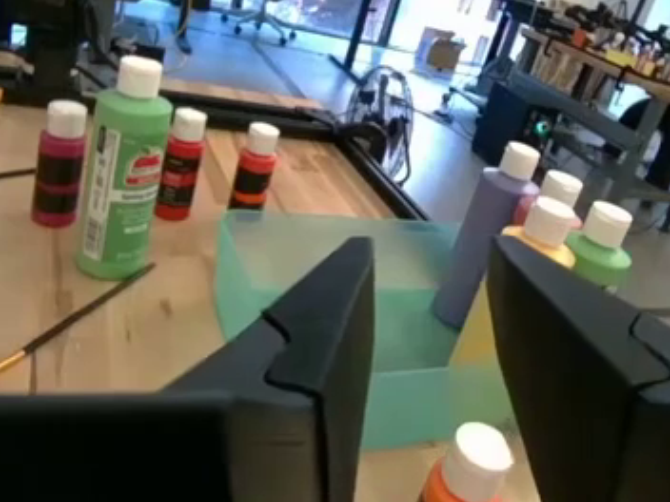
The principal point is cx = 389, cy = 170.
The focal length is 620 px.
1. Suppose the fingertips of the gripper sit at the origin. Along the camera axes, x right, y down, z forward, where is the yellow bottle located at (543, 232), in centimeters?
(8.7, 2.6, 27.3)
